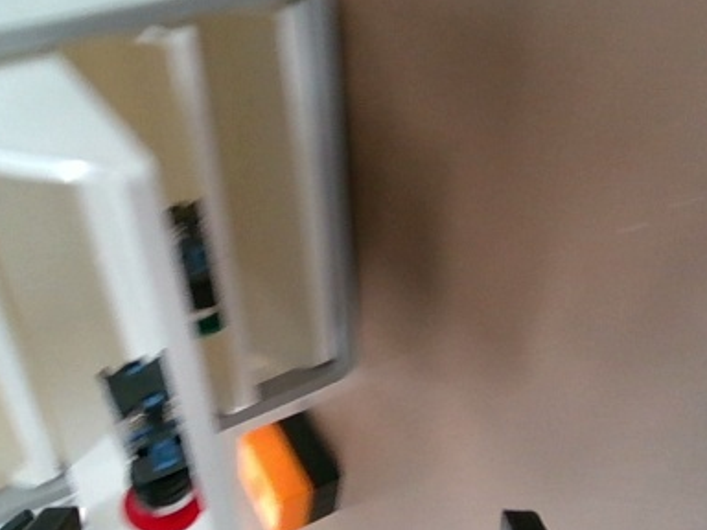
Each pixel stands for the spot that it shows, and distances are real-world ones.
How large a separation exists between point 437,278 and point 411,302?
0.122 ft

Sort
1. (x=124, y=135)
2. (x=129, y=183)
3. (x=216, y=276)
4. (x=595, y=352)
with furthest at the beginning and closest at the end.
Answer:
(x=216, y=276) → (x=595, y=352) → (x=124, y=135) → (x=129, y=183)

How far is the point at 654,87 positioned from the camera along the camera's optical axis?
0.775 ft

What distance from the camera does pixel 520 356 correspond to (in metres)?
0.341

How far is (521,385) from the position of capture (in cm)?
34.6

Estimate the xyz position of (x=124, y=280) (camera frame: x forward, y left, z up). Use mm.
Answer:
(248, 80, -6)

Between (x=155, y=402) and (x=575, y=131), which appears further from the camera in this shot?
(x=155, y=402)

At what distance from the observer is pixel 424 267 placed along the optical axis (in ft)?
1.298

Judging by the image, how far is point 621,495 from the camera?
30.5cm

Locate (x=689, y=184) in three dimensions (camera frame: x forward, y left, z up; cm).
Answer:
(23.5, -10.9, 2.6)

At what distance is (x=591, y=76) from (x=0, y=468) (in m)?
0.422

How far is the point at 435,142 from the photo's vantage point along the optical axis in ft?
1.158

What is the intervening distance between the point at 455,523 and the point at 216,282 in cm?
21.4

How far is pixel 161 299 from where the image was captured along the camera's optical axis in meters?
0.246

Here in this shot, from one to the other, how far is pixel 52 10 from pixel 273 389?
0.908 feet

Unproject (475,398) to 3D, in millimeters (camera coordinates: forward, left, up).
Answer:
(387, -66, -72)

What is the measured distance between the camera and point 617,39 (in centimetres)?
24.3

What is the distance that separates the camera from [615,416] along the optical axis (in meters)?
0.295

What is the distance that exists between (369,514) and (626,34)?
452mm

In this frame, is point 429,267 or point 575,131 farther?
point 429,267

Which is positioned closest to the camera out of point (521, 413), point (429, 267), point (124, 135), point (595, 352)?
point (124, 135)

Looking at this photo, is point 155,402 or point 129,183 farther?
point 155,402

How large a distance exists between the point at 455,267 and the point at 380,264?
82 millimetres
